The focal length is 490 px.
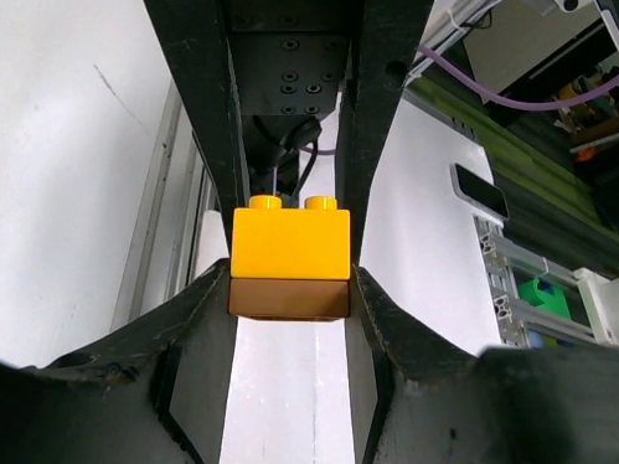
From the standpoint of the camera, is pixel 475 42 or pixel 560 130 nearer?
pixel 475 42

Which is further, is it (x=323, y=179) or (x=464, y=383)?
(x=323, y=179)

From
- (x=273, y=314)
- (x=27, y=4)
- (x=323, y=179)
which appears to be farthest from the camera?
(x=323, y=179)

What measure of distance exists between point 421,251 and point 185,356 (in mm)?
691

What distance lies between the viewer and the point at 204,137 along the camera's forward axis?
0.153m

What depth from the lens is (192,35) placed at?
0.135 m

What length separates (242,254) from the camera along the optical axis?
0.437 ft

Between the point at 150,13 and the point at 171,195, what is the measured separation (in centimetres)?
41.2

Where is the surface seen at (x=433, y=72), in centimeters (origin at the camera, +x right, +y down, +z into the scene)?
(82.7, -106.4, 321.8)

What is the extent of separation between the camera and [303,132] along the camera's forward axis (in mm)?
522

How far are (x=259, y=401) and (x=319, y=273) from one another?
0.184 ft

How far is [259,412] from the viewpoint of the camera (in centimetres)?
8.1

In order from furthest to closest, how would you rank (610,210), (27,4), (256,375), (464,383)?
(610,210)
(27,4)
(256,375)
(464,383)

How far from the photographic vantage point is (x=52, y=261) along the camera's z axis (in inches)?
16.45

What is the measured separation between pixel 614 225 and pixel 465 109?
1718mm

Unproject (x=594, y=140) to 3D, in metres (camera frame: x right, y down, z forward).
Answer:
(2.398, -0.767, 4.042)

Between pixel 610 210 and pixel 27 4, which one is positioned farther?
pixel 610 210

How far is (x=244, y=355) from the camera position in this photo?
7.9 centimetres

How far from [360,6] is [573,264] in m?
3.474

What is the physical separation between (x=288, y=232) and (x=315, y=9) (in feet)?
0.243

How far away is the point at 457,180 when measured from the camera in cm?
88.7

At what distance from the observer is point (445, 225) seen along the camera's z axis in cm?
81.5

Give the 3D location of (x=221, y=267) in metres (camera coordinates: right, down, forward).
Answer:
(-0.025, 0.010, 0.136)
